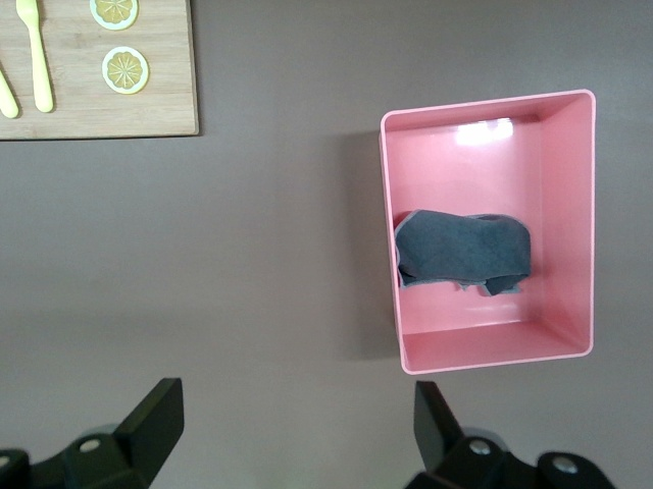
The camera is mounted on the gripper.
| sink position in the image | not in the image |
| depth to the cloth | 527 mm |
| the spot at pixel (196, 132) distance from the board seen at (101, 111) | 131 mm |
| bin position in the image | (572, 132) |
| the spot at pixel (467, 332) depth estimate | 576 mm |
